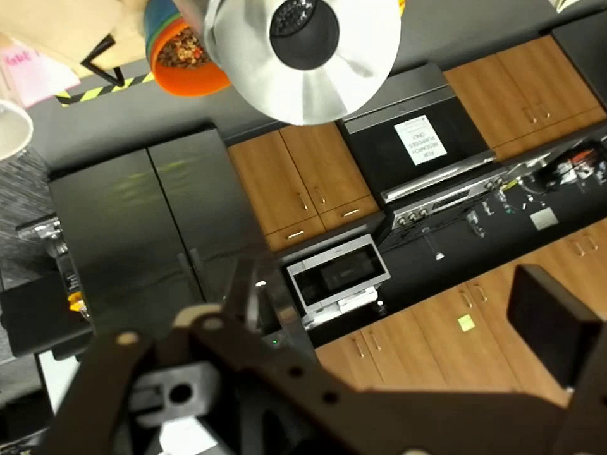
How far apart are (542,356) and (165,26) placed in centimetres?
46.2

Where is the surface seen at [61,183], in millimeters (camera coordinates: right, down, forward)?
(-1284, -233, 2458)

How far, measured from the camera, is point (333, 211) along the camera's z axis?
3070mm

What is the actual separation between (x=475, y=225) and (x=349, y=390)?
3.95m

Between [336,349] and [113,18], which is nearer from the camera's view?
[113,18]

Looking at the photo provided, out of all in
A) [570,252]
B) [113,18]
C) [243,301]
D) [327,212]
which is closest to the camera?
[243,301]

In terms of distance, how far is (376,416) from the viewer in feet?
0.26

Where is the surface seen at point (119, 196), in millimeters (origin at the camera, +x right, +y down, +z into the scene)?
(-986, -167, 2479)

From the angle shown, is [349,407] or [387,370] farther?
[387,370]

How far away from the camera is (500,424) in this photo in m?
0.09

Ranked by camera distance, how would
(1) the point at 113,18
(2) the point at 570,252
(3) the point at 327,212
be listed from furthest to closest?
(2) the point at 570,252
(3) the point at 327,212
(1) the point at 113,18

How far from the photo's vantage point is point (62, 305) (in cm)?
260.5

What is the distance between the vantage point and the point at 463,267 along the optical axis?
3.65 m

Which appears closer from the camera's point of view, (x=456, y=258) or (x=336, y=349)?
(x=336, y=349)

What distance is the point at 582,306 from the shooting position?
0.13 m

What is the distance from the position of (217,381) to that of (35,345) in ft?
9.44

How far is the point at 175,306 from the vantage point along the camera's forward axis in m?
2.26

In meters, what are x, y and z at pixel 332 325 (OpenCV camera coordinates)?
(0.204, 0.693, 3.285)

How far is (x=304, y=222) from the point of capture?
3011 mm

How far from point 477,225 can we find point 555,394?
134.4 centimetres

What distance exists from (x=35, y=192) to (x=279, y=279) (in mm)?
1296

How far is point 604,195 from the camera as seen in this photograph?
394.1cm

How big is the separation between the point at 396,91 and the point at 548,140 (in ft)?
3.77
